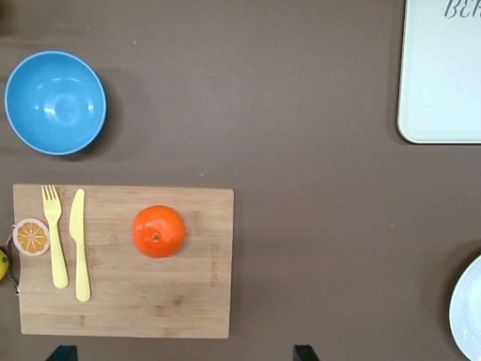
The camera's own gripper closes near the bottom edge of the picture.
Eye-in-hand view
how far sideways is the cutting board located at (x=176, y=295) from the tool tip
A rough figure will do.

4 cm left

If the end effector travels 30 cm straight along where it's pointed, does it stop short of the cutting board located at (x=176, y=295)? Reply YES or NO.

YES

what in-plane offset gets the end effector aligned with the orange located at (x=160, y=230) in the wrist cam view
A rough figure will do.

6 cm left; 1 cm up

What is the projected distance from the fingertips to the orange located at (x=160, y=230) along the approach direction? A rough figure will do.

34 cm

